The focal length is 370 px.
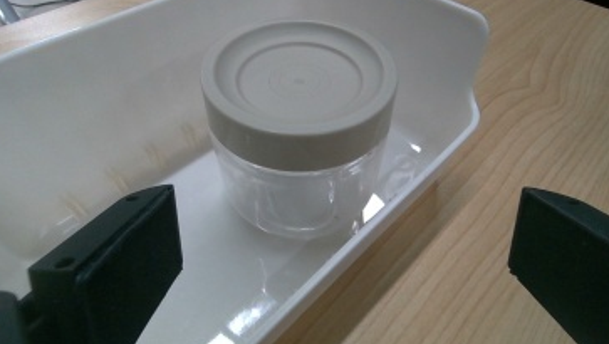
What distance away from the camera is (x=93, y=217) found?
0.203 meters

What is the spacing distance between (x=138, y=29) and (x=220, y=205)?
100mm

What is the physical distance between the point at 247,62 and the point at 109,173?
108 mm

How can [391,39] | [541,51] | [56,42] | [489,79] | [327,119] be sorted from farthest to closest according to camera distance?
[541,51] → [489,79] → [391,39] → [56,42] → [327,119]

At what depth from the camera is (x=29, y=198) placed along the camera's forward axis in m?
0.180

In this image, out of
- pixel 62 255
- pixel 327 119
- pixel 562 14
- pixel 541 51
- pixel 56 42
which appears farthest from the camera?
pixel 562 14

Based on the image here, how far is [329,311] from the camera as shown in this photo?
0.175 m

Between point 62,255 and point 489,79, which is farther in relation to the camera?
point 489,79

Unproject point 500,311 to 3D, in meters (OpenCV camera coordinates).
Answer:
(0.097, 0.069, 0.174)

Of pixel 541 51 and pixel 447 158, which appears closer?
pixel 447 158

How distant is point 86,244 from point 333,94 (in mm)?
104

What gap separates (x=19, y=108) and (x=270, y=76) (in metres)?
0.110

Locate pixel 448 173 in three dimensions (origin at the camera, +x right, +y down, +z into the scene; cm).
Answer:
(9.2, 0.1, 23.0)

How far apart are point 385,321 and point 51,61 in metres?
0.190

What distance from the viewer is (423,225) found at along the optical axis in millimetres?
205

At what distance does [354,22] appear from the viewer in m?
0.229

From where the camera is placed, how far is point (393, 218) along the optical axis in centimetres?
17.8

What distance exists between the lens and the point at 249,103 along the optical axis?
140 mm

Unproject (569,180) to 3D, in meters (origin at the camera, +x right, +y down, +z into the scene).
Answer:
(0.170, 0.005, 0.227)

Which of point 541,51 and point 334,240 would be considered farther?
point 541,51

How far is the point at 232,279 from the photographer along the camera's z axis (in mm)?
185

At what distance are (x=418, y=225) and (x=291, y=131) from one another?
0.381 ft

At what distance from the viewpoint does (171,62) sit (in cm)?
19.9
